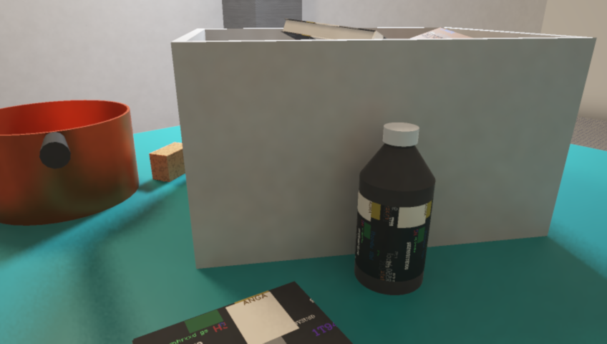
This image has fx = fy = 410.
Depth reading at the pot at (87, 171), in cm?
Answer: 50.6
Which lies at the greater depth: the box at (167, 163) or pixel (272, 153)?
Answer: box at (167, 163)
Say the depth of the bottle at (394, 214). (in cm)
Answer: 34.7
